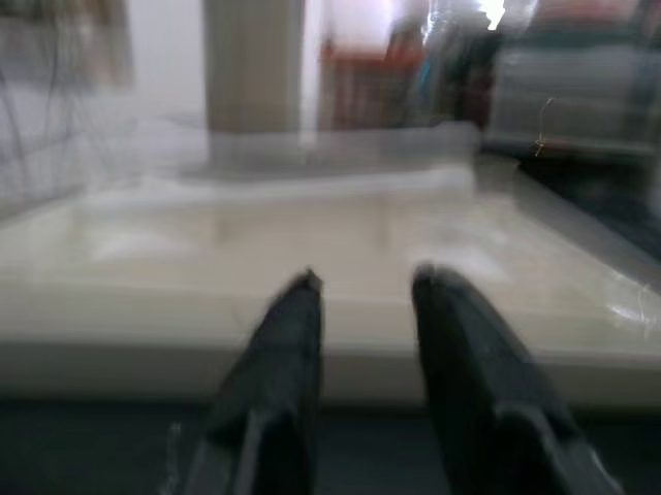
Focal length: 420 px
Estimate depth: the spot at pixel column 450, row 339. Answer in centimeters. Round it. 7 cm
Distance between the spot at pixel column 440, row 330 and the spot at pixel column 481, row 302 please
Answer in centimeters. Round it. 1 cm
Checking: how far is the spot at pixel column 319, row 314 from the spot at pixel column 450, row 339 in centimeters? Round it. 3 cm
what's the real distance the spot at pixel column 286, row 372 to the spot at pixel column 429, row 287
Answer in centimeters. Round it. 4 cm
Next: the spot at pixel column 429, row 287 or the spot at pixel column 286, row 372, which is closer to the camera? the spot at pixel column 286, row 372
